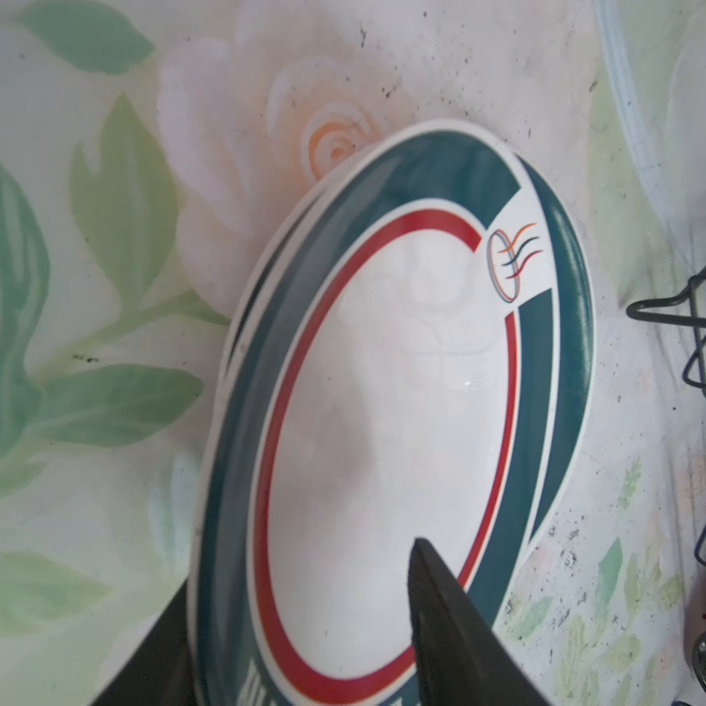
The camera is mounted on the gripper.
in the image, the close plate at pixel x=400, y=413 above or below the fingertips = above
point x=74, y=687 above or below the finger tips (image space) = below
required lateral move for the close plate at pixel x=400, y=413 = right
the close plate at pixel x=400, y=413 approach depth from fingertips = 5 cm
